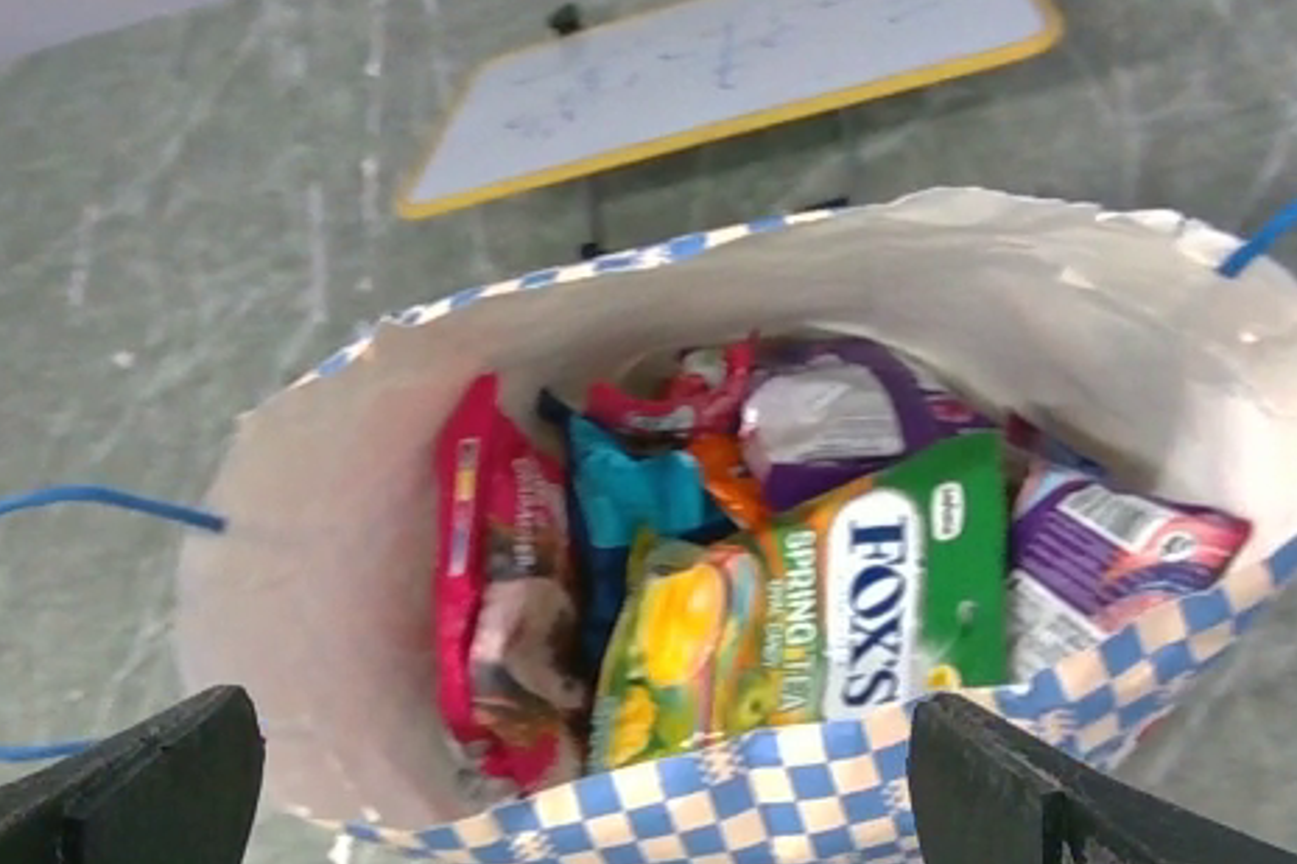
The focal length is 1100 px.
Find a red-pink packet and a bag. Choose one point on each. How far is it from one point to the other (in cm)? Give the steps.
Red-pink packet: pixel (507, 616), depth ≈ 40.1 cm
Bag: pixel (1222, 392), depth ≈ 34.3 cm
Offset across the image ≈ 24.2 cm
Depth offset = 40.1 − 34.3 = 5.8 cm
Total distance = √(offset across the image² + depth offset²) = √(24.2² + 5.8²) = 24.9 cm
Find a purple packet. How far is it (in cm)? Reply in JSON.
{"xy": [837, 409], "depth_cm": 45.5}
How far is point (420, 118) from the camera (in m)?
0.691
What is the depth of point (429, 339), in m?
0.361
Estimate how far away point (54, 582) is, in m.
0.695
